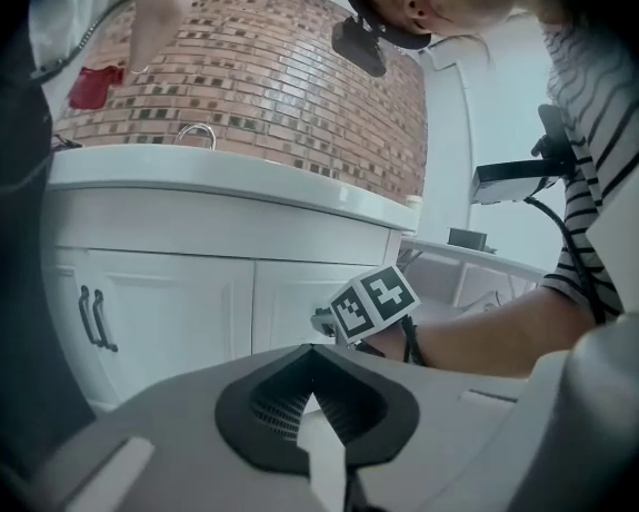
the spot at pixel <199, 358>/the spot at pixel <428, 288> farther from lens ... the spot at pixel <428, 288>
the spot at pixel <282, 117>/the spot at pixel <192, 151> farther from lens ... the spot at pixel <282, 117>
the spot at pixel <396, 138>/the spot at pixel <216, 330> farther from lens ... the spot at pixel <396, 138>
